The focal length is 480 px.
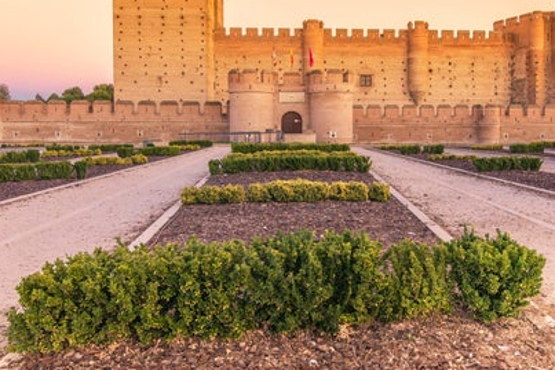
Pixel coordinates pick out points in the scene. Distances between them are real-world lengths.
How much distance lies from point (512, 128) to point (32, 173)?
96.4ft

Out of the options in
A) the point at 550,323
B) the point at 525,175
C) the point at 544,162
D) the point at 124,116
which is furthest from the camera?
the point at 124,116

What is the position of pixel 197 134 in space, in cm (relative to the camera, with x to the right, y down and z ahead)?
(-499, -341, 3189)

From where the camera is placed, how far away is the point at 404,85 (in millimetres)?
38000

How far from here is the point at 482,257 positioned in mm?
3050

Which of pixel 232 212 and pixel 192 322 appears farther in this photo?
pixel 232 212

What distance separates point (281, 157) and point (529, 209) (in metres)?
6.58

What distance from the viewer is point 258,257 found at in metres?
3.21

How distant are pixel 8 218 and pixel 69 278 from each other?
5.09m

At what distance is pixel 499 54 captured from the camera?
37742 mm

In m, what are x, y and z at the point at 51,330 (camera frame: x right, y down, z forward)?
(-1.23, 0.79, 2.99)

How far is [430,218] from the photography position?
6308mm

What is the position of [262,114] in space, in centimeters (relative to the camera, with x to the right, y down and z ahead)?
(-82, -444, 2992)

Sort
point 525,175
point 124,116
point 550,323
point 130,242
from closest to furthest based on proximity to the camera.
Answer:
point 550,323 < point 130,242 < point 525,175 < point 124,116

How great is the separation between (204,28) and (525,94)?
26.3 m

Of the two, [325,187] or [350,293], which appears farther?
[325,187]

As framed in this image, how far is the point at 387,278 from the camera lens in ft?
10.1

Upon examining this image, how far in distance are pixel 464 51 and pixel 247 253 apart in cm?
3998

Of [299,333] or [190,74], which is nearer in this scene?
[299,333]

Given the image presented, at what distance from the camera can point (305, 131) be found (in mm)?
31017

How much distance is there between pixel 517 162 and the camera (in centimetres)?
1149

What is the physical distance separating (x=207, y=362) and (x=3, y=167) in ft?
33.7

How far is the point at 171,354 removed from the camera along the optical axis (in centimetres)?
288
